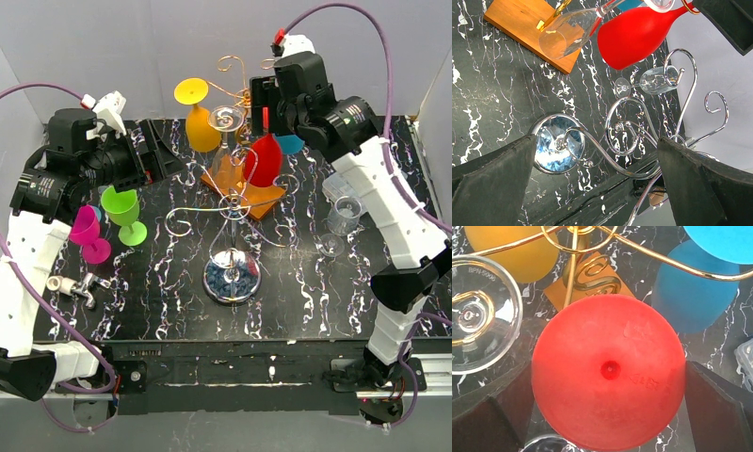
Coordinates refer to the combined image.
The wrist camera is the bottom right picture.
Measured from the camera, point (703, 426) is 11.5 cm away.
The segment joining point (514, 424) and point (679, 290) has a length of 18.8 cm.
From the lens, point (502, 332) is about 17.1 cm away.
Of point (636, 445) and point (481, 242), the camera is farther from point (481, 242).
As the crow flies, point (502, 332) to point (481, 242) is 15.5 cm.
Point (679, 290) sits 25.4 cm from the camera.
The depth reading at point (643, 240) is 53.3 cm.
